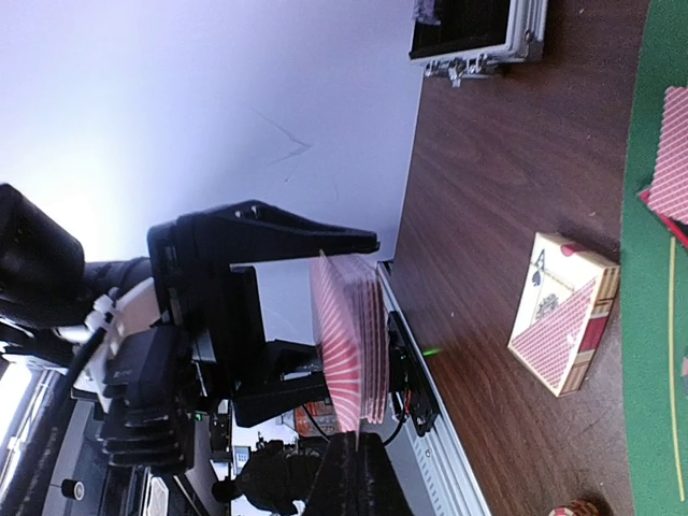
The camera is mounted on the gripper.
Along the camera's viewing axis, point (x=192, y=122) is 47.8 cm out.
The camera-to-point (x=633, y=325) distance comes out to 15.8 cm.
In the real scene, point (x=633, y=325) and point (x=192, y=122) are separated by 55.5 cm, point to point.
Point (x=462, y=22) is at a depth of 30.5 cm.
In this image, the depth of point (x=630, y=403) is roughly 15.3 cm.
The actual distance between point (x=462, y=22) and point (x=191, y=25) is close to 35.7 cm.
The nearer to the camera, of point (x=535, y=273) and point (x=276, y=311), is point (x=535, y=273).
